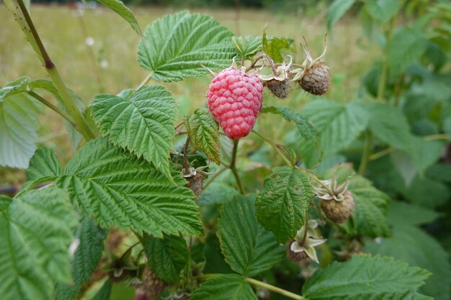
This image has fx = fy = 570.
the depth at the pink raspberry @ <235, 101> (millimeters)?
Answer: Looks like 178 millimeters.
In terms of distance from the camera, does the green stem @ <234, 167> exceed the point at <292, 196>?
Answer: Yes
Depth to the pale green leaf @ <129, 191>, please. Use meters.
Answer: The pale green leaf @ <129, 191> sits about 0.181 meters away.
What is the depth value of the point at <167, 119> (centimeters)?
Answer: Close to 18.3 centimeters.
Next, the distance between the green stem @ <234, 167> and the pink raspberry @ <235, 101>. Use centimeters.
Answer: About 6.0 centimeters apart.
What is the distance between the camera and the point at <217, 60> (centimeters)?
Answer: 20.3 centimeters.
